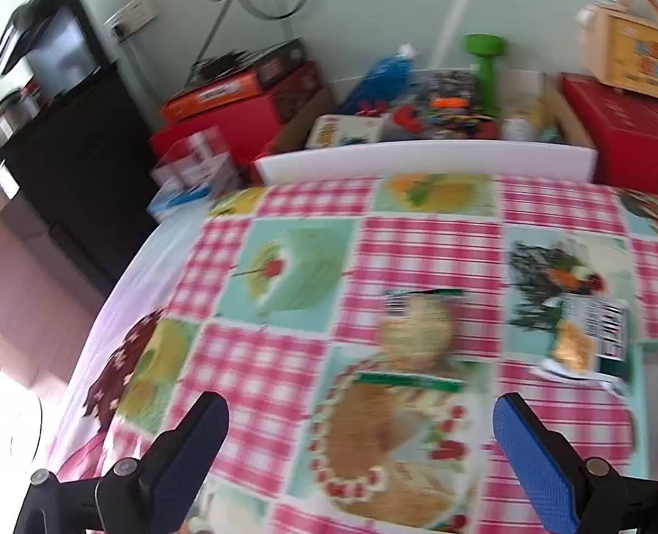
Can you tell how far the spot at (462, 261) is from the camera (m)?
0.259
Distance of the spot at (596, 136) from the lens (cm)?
32.2
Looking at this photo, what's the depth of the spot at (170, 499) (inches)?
2.5
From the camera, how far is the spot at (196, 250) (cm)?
37.3
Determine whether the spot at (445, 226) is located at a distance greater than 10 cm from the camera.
Yes
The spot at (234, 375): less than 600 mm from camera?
Yes
